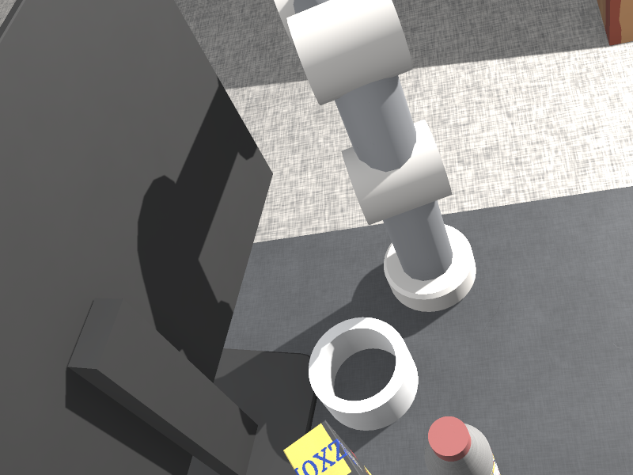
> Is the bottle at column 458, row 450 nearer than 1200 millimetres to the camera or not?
Yep
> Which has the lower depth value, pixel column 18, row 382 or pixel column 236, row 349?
Pixel column 18, row 382
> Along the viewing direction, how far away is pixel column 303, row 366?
~766 millimetres
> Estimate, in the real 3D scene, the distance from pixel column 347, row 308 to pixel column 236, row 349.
~131 millimetres
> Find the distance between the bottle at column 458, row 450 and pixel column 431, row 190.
~216 millimetres
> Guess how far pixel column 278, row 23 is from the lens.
~2202 millimetres
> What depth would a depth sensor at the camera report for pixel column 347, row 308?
~800 millimetres
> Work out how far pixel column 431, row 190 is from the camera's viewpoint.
~622 millimetres
